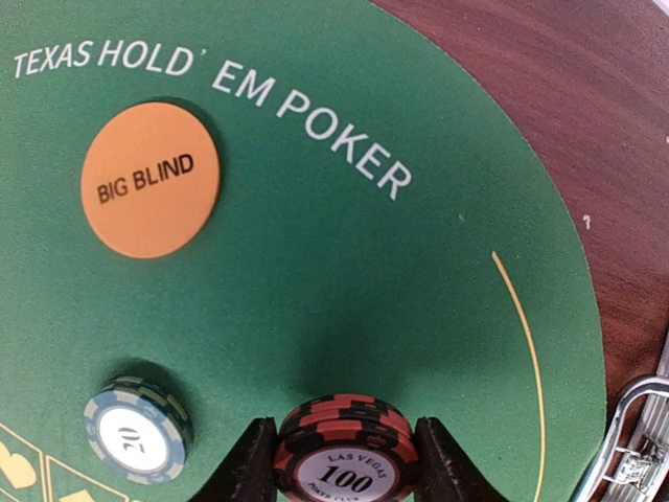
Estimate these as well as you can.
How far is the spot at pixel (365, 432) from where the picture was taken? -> 3.0 in
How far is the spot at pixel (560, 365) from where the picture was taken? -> 4.8 in
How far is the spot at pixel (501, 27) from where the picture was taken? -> 4.4 in
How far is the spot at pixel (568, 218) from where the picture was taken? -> 4.6 in
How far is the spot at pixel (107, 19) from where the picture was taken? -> 3.6 in
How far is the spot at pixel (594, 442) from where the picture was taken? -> 5.0 in
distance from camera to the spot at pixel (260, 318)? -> 4.2 in
